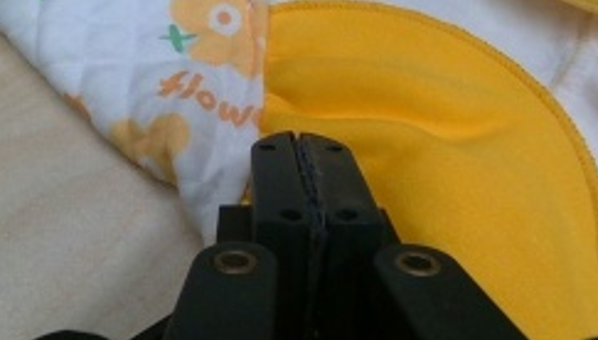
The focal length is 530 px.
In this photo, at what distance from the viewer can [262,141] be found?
10.5cm

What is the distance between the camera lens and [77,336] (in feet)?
0.200

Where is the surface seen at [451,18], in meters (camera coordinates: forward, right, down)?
(0.146, 0.041, -0.041)

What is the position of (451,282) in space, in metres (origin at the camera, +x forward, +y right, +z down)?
(0.070, 0.019, 0.014)

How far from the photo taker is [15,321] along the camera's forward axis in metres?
0.097

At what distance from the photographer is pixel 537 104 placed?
12.9 centimetres

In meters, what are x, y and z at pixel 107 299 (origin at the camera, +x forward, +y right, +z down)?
(0.102, -0.038, 0.025)

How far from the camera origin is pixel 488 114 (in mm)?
124

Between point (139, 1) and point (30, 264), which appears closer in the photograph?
point (30, 264)

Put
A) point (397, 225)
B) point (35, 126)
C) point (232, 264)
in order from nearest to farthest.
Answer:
1. point (232, 264)
2. point (397, 225)
3. point (35, 126)

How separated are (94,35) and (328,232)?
0.080 m

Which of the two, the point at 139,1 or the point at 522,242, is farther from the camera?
the point at 139,1

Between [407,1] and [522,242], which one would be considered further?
[407,1]

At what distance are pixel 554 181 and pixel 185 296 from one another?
0.280 ft

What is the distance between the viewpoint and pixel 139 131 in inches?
4.48

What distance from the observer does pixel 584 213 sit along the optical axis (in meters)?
0.115

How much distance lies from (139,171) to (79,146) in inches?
0.58

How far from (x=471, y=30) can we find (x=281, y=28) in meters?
0.052

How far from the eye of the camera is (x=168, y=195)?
114mm

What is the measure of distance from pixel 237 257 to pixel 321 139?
0.113ft

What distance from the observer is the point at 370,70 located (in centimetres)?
12.6

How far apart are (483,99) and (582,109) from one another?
0.028m

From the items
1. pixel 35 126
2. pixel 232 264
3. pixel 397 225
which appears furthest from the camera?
pixel 35 126
